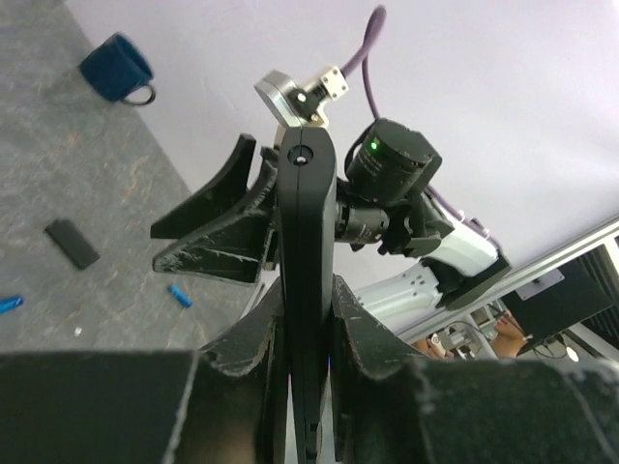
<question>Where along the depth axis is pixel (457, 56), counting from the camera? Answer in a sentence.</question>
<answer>The depth of pixel (457, 56) is 758 mm.</answer>
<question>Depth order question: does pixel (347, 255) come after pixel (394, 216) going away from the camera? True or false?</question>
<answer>true</answer>
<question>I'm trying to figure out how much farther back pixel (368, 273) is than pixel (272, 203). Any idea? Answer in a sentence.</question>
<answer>Compared with pixel (272, 203), pixel (368, 273) is farther from the lens by 620 mm.</answer>
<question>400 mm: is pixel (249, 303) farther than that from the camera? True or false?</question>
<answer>true</answer>
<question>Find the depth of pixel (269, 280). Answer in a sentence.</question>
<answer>Looking through the camera, pixel (269, 280) is about 893 mm away.</answer>
